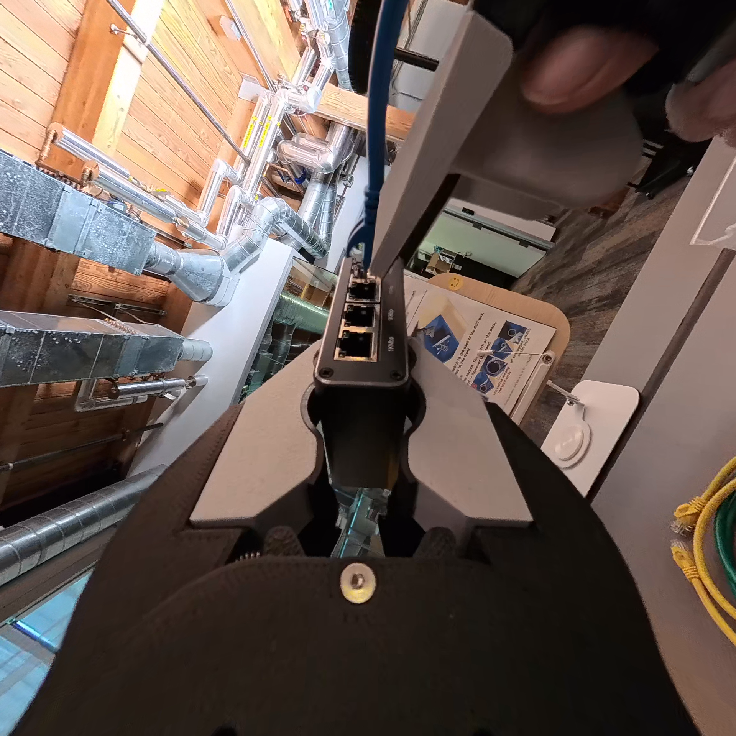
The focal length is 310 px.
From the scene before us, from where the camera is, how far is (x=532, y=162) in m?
0.086

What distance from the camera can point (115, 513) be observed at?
8.247 feet

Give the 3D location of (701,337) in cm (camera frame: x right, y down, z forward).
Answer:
(40.6, -3.8, 37.6)

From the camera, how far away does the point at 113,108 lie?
178.0cm

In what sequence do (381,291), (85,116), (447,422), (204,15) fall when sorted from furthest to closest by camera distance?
(204,15), (85,116), (381,291), (447,422)

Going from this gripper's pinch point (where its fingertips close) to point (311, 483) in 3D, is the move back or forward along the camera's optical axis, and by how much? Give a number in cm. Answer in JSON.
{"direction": "back", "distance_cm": 8.2}

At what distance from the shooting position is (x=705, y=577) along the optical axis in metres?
0.246

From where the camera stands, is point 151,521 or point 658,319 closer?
point 151,521

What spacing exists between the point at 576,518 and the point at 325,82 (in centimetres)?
344.2

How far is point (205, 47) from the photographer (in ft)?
7.885

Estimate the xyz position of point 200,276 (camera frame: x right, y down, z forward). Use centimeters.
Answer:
(-135.3, -74.1, 249.1)

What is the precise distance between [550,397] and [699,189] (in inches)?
75.54

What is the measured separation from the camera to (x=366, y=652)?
4.3cm

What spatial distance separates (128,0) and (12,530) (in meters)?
3.184

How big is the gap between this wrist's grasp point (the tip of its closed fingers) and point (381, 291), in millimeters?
35

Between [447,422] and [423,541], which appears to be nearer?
[423,541]

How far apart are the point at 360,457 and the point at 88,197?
2218mm

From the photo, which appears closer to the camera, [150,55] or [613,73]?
[613,73]

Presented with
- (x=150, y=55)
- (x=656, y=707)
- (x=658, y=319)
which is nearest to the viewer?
(x=656, y=707)

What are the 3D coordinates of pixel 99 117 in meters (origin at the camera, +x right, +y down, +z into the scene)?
(-1.512, -1.411, 1.739)

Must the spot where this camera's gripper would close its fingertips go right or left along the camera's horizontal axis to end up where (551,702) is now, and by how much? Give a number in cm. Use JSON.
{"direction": "right", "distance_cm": 2.4}

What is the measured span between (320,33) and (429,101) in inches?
131.18

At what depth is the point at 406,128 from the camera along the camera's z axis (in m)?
2.641

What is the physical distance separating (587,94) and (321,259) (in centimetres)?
416.4

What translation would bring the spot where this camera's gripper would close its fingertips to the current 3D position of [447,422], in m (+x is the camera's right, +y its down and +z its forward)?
(0.023, 0.030, -0.066)

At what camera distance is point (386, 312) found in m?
0.112

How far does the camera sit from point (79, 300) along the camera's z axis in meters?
2.276
